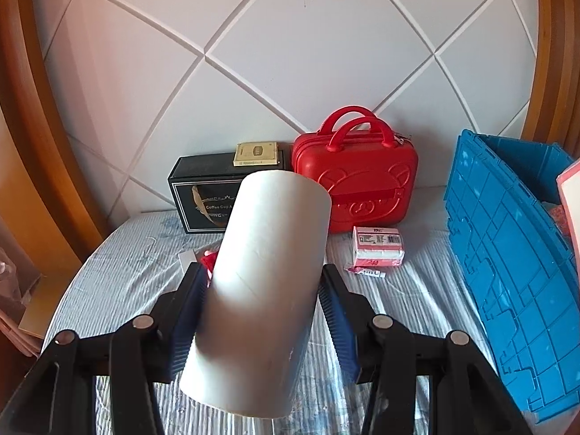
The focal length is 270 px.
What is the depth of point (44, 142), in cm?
54.8
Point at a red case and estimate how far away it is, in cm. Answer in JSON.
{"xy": [365, 168], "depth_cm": 54.7}
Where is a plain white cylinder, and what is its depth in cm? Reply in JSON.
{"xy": [247, 353], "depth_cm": 8.0}
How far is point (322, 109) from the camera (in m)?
0.65
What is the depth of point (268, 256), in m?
0.10
